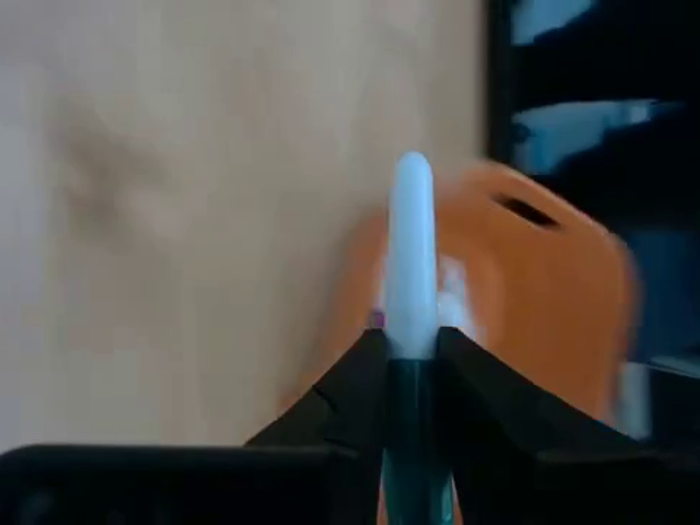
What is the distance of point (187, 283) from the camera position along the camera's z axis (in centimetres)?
20.4

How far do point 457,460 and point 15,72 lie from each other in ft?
0.632

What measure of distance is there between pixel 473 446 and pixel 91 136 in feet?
0.589

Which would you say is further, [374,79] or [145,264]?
[374,79]

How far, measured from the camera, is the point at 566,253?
0.825 ft

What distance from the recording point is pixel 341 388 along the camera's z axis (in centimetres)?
7.2

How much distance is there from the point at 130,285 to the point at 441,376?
15.0cm

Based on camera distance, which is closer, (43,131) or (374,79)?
(43,131)

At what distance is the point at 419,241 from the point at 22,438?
17.0cm

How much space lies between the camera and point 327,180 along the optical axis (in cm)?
23.8

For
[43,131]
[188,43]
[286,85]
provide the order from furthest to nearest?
[286,85]
[188,43]
[43,131]

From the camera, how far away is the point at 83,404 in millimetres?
185

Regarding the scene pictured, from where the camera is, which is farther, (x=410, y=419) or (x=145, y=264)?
(x=145, y=264)

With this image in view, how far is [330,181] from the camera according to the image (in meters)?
0.239

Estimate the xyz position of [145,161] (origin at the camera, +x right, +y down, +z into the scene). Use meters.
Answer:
(-0.083, -0.041, 0.192)

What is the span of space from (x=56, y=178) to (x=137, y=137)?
0.112 feet

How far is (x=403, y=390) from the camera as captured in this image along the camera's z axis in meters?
0.090

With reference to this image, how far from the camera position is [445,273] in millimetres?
271

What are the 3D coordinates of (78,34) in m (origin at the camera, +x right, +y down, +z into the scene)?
(-0.102, -0.086, 0.177)

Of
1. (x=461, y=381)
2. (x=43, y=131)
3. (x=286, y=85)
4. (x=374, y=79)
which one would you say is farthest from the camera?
(x=374, y=79)

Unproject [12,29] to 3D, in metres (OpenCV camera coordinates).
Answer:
(-0.119, -0.082, 0.167)

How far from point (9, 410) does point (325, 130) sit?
17.7 cm

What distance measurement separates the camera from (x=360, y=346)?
3.60 inches
